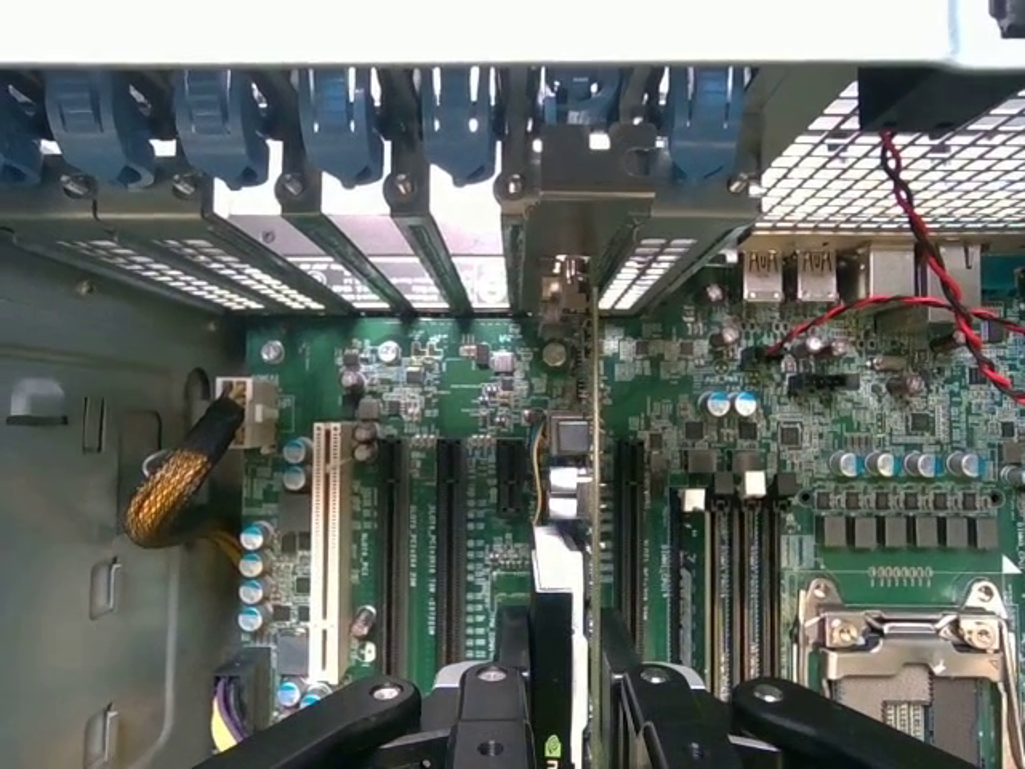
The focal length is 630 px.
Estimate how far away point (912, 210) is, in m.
0.110
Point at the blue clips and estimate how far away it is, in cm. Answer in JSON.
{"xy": [457, 122], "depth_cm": 10.1}
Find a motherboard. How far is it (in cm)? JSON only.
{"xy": [769, 433], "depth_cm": 22.0}
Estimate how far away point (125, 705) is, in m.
0.170
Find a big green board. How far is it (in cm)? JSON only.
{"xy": [465, 369], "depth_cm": 22.4}
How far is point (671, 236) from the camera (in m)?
0.125
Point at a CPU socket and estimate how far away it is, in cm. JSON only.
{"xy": [905, 649], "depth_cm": 21.1}
